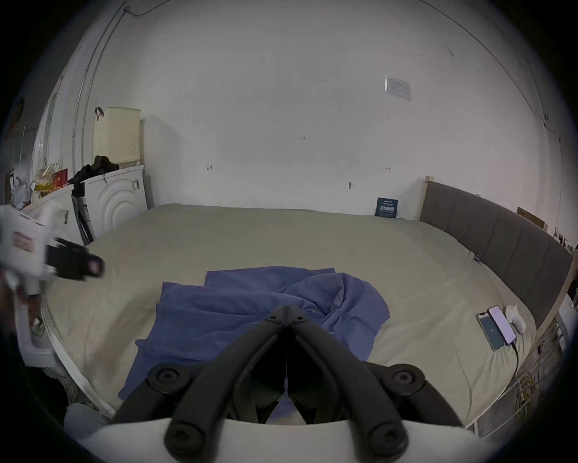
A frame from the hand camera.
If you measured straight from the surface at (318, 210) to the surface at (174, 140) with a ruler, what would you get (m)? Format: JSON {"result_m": 1.214}
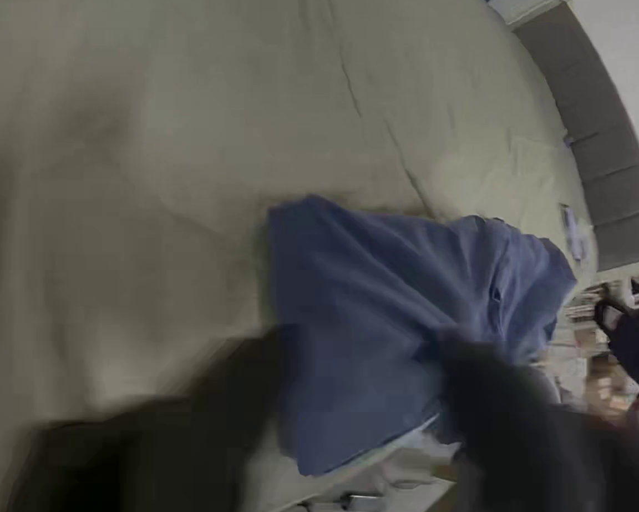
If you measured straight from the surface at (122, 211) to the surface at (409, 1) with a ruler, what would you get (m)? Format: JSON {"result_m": 0.462}
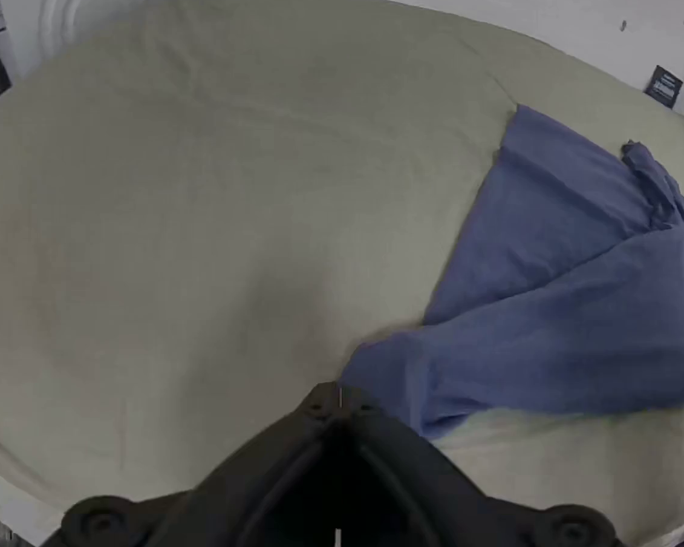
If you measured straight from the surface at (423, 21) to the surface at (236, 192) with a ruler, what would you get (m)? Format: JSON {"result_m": 0.698}
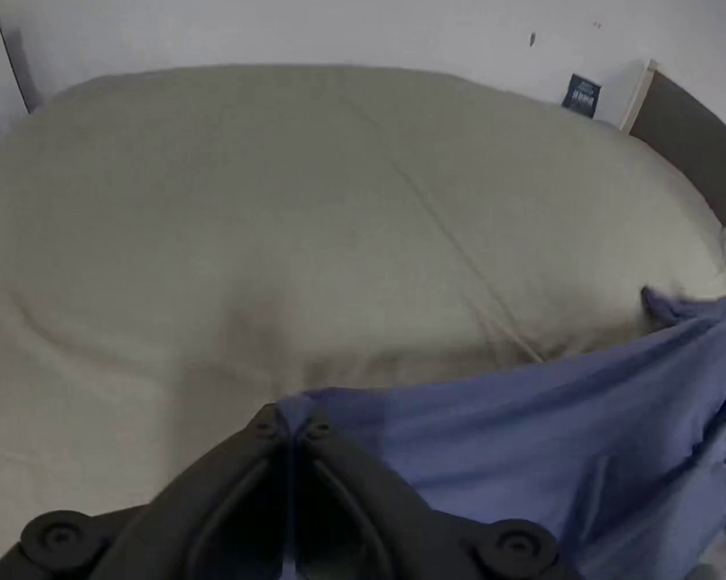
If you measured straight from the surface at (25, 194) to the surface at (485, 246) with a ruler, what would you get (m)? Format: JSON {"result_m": 0.607}
